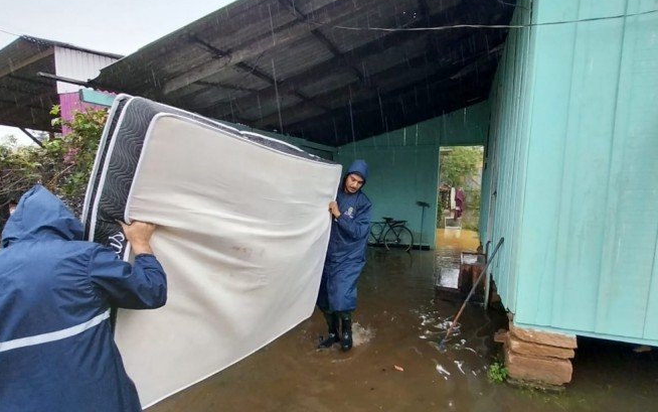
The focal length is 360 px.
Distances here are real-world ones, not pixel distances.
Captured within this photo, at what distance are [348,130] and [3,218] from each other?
6137mm

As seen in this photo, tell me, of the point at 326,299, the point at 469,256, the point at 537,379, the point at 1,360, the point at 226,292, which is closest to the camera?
the point at 1,360

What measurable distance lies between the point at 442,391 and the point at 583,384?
1.09m

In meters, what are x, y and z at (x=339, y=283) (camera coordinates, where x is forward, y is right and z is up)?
(3.08, 0.10, -0.68)

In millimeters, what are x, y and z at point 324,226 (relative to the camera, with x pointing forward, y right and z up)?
(2708, -30, -158)

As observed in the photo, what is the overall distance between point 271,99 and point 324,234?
2748 millimetres

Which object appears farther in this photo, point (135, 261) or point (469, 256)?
point (469, 256)

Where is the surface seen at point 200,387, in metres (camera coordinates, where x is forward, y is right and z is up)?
(2.77, -1.01, -1.44)

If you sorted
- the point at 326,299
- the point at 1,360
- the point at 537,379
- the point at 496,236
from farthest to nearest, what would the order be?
the point at 496,236 → the point at 326,299 → the point at 537,379 → the point at 1,360

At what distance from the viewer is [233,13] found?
2.84 m

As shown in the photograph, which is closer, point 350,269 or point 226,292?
point 226,292

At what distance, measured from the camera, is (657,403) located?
7.92 ft

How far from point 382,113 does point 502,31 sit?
9.47 ft

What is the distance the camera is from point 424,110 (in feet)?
24.3

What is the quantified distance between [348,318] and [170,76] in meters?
2.92

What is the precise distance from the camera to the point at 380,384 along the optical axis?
9.05 ft

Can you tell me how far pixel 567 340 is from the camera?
247 centimetres

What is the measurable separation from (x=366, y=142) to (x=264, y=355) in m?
6.48

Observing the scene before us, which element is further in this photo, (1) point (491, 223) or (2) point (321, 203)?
(1) point (491, 223)

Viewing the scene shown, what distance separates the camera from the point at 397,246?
8432mm

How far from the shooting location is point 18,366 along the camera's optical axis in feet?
3.70

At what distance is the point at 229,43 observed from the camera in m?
3.25

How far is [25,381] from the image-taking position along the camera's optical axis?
3.74 ft
